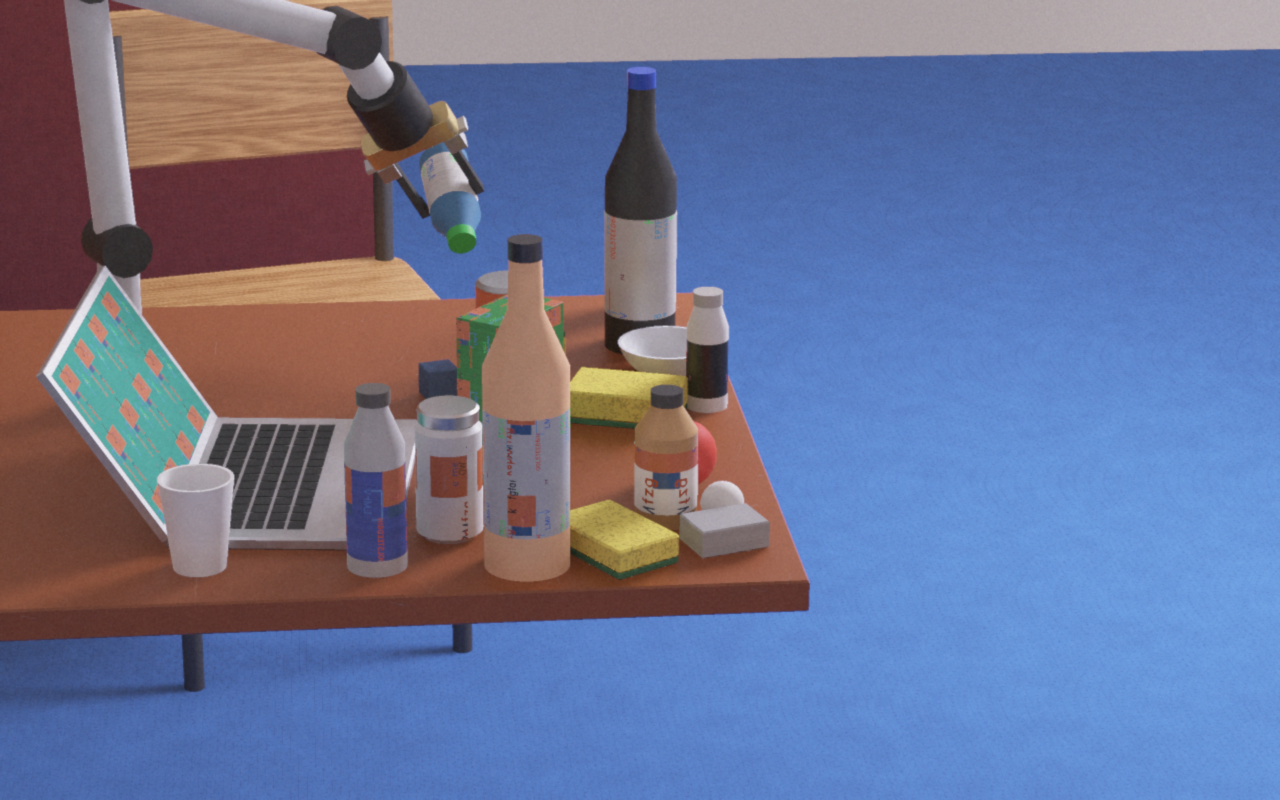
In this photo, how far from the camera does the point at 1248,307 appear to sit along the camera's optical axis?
221.46 inches

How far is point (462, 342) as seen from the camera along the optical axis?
276.7cm

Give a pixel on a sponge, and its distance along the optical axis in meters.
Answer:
[615,396], 2.950 meters

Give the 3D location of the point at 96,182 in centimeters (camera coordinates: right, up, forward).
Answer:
(-53.2, 21.3, 291.6)

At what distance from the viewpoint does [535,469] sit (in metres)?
2.569

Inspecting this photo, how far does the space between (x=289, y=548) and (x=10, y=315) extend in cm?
75.1

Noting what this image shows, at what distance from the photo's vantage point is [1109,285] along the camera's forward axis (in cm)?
574.5

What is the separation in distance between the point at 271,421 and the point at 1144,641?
1706 millimetres

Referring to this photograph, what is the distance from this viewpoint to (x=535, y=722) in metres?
3.967

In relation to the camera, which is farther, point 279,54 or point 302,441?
point 279,54

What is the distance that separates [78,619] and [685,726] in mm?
1529

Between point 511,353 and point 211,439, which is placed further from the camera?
point 211,439

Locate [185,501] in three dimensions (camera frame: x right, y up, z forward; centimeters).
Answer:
(-39.3, -8.8, 257.5)

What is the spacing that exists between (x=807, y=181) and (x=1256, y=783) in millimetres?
2796

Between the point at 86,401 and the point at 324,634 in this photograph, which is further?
the point at 324,634

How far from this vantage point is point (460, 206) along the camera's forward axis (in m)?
3.108

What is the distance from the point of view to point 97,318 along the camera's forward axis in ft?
9.174

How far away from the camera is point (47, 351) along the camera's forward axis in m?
3.162

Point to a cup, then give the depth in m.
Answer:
[197, 517], 2.582 m
